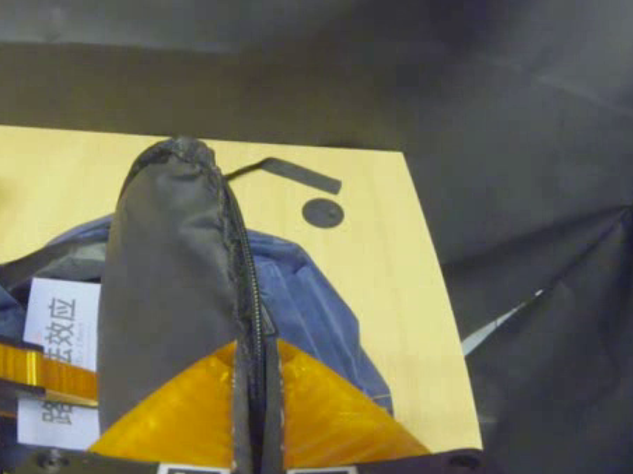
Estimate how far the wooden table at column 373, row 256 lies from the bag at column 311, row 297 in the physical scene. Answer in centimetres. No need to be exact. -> around 15 cm
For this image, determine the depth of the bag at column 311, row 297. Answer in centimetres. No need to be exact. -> around 47 cm
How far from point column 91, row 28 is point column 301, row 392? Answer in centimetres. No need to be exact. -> around 62 cm
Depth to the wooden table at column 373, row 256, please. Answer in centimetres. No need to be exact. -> around 59 cm
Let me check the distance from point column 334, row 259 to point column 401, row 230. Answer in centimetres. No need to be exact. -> around 12 cm
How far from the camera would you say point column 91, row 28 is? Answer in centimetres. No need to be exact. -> around 51 cm
